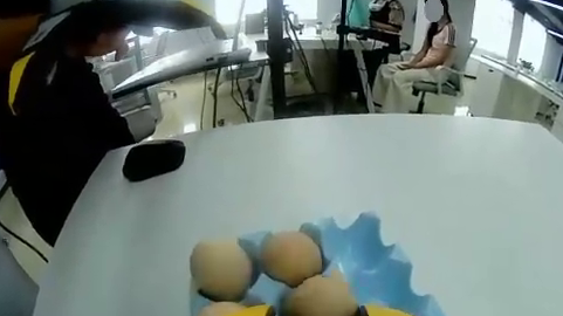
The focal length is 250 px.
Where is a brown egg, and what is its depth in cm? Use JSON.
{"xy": [290, 254], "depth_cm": 14.4}
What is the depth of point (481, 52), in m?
3.589
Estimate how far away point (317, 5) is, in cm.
307.8
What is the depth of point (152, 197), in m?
0.245
